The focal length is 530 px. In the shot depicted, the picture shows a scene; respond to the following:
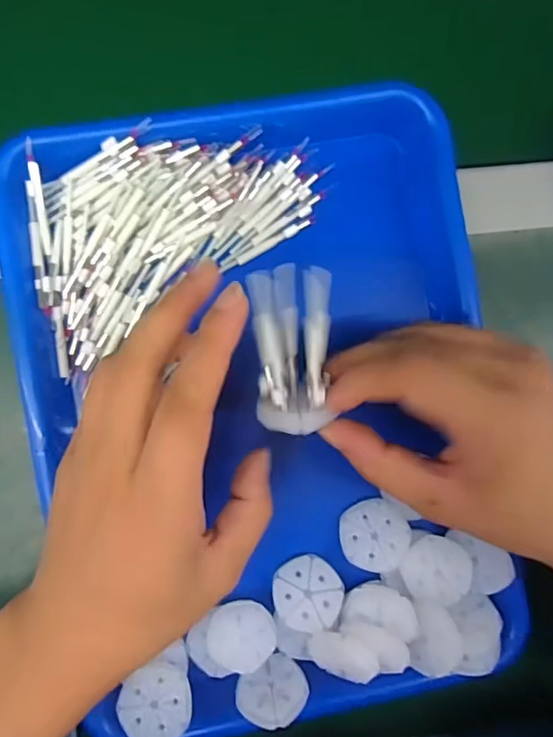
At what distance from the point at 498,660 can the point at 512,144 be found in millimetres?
629

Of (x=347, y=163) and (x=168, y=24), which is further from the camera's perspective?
(x=168, y=24)

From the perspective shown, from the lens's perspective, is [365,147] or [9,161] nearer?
[9,161]

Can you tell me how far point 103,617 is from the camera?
0.210 meters

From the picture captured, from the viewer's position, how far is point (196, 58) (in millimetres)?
730

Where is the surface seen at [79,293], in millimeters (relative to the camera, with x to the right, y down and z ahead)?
(-109, -42, 283)

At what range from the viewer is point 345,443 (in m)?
0.250

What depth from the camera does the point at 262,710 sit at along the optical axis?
285 mm

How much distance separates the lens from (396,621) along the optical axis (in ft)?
0.959

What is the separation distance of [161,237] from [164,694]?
9.67 inches

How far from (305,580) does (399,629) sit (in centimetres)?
5.5

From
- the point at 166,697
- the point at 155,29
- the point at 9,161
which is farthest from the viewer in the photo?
the point at 155,29

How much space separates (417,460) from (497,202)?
20.2 cm

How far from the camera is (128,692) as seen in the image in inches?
11.36

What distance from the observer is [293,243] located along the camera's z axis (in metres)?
0.305

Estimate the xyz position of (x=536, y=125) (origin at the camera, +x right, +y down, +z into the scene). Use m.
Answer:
(0.330, -0.313, 0.678)

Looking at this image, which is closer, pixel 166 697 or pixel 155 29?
pixel 166 697

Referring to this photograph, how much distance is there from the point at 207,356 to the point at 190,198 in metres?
0.119

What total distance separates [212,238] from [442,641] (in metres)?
0.253

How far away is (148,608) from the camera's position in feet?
0.686

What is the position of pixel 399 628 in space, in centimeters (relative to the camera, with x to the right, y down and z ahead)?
(6.4, 13.7, 29.2)

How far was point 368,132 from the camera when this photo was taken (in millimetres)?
295

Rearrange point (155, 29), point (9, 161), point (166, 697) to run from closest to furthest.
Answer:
point (9, 161) → point (166, 697) → point (155, 29)
